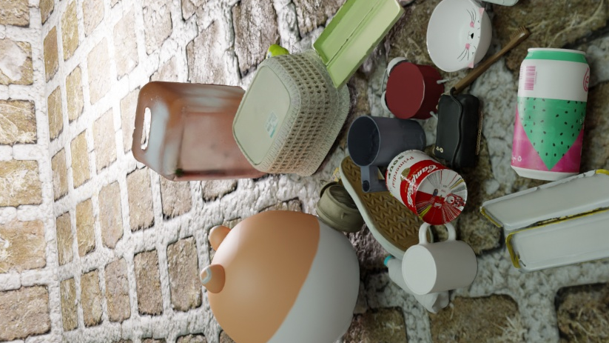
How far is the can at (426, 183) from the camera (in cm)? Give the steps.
Edges: (393, 158), (460, 214)
Real size ≈ 13.3 cm
Size in the image = √((460 - 393)² + (214 - 158)²) = 87 px
Focal length ≈ 680 px
Distance = focal length · real size / size in the image = 680 · 13.3 / 87 = 104.0 cm
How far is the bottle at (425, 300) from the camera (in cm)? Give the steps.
Edges: (383, 263), (447, 306)
Real size ≈ 12.5 cm
Size in the image = √((447 - 383)² + (306 - 263)²) = 77 px
Distance = focal length · real size / size in the image = 680 · 12.5 / 77 = 110.4 cm
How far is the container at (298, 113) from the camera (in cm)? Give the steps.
Edges: (296, 52), (296, 175)
Real size ≈ 23.4 cm
Size in the image = 175 - 52 = 123 px
Distance = focal length · real size / size in the image = 680 · 23.4 / 123 = 129.4 cm
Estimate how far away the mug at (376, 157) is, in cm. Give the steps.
Edges: (346, 145), (426, 145)
Real size ≈ 13.1 cm
Size in the image = 426 - 346 = 80 px
Distance = focal length · real size / size in the image = 680 · 13.1 / 80 = 111.3 cm
